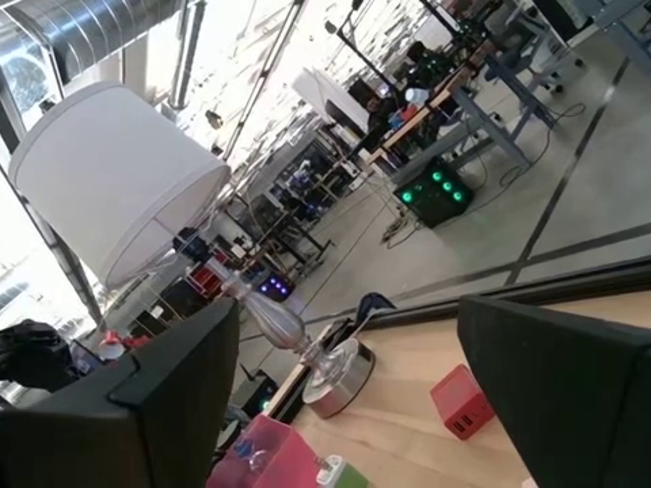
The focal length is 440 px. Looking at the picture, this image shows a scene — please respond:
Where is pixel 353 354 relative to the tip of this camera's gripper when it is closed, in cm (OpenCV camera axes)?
(3.4, 14.8, 55.3)

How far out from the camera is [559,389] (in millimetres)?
73

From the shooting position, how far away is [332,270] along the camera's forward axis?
5.37 metres

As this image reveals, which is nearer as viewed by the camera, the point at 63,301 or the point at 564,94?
the point at 564,94

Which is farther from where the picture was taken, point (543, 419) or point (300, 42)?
point (300, 42)

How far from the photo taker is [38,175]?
1.848 feet

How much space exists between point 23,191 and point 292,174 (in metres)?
4.52

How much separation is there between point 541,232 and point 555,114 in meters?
1.65

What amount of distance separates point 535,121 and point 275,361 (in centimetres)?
298.9

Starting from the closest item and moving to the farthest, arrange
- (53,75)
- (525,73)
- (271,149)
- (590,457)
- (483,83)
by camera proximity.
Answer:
(590,457), (53,75), (525,73), (483,83), (271,149)

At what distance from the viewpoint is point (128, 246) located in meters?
0.54

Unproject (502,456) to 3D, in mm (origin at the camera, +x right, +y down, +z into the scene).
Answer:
(140, 169, 351)

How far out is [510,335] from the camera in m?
0.09

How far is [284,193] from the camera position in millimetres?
5063

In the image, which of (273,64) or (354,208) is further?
(354,208)

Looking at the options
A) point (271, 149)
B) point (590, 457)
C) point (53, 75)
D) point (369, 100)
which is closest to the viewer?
point (590, 457)

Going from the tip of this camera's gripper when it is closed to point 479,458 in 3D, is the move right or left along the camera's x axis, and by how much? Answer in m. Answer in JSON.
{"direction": "right", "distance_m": 0.120}

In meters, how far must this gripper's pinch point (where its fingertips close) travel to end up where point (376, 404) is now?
0.50

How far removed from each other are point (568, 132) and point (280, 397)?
3.03m

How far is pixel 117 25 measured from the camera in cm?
247.8

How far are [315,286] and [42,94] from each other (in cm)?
341.3

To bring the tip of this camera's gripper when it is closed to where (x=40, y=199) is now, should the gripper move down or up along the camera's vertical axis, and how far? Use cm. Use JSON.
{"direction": "up", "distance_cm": 7.7}

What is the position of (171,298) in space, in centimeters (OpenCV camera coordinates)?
(-159.8, 57.0, 453.1)

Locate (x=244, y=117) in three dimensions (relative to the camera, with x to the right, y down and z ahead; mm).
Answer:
(-875, -1373, 4743)

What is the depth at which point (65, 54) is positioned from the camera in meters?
2.29

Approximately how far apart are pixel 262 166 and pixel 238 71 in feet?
3.35

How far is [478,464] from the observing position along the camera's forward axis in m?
0.36
